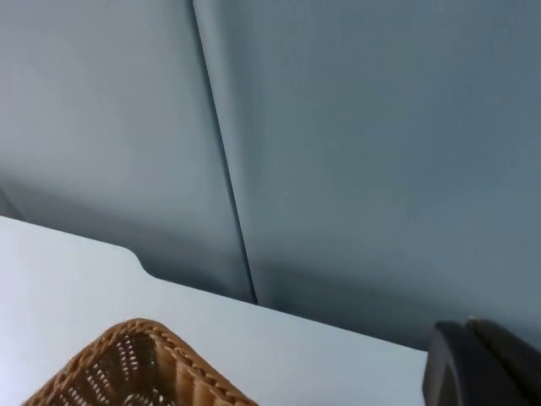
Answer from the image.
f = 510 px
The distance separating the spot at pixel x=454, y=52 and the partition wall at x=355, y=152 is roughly 0.123 m.
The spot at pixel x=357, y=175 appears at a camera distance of 0.475 m.
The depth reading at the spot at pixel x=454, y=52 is 0.357 m.
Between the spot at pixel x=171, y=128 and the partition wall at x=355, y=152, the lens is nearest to the partition wall at x=355, y=152.
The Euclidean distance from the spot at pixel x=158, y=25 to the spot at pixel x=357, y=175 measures 0.215 m.
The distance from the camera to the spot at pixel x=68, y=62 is 0.504 m.
